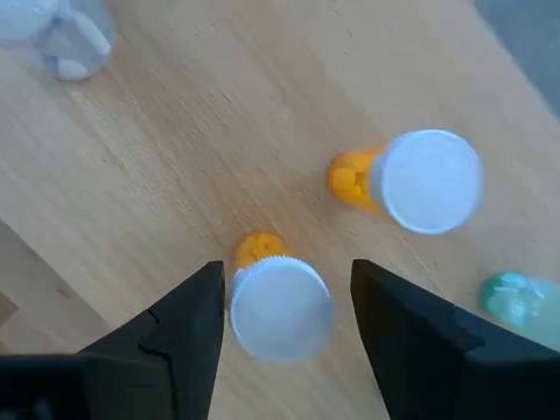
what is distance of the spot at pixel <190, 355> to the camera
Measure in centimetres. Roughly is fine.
7 cm.
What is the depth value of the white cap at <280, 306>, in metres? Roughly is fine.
0.09 m.
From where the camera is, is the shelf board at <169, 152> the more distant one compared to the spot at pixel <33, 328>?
No.
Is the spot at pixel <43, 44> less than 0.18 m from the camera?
Yes.
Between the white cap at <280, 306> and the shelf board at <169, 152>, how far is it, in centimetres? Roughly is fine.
8 cm.
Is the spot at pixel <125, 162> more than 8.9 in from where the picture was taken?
No.
